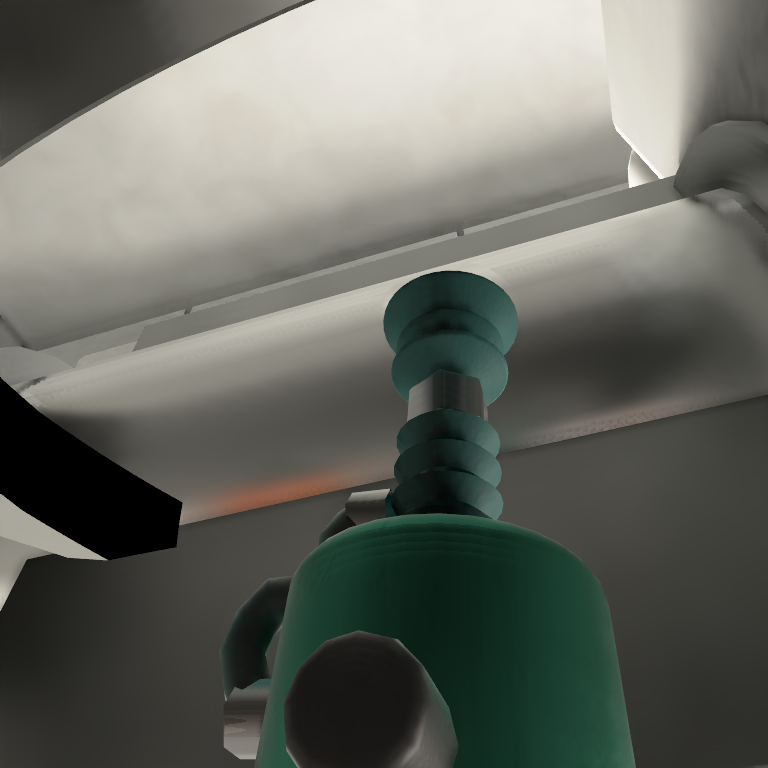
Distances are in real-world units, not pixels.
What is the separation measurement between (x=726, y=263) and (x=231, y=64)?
2.537 m

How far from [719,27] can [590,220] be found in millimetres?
158

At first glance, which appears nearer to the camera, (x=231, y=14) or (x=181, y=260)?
(x=231, y=14)

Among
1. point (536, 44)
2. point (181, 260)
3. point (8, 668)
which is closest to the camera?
point (8, 668)

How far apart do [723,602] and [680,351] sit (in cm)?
13.6

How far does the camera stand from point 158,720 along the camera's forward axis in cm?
30.1

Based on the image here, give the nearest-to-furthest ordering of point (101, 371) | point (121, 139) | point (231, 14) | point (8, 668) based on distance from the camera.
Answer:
point (231, 14) < point (8, 668) < point (101, 371) < point (121, 139)

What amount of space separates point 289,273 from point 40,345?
132.4cm

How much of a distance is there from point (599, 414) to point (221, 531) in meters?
0.222

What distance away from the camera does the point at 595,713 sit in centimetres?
6.2

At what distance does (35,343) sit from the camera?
327.1 centimetres

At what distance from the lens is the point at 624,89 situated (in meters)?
0.633

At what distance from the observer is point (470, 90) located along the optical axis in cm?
256.1

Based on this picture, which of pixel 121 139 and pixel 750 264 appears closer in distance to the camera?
pixel 750 264

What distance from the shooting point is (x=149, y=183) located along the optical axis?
9.116 ft

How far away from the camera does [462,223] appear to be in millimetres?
2897

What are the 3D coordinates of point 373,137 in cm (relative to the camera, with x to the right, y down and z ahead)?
(-4.2, -99.1, 266.8)

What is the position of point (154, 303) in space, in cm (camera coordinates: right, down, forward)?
(-108.4, -38.0, 313.6)

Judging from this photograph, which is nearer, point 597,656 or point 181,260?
point 597,656

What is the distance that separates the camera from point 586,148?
2701 millimetres

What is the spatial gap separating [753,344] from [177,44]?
1.090 feet

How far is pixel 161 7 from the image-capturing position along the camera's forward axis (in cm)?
9.1

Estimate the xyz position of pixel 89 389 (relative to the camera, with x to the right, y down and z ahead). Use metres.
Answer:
(-0.204, 0.004, 0.461)
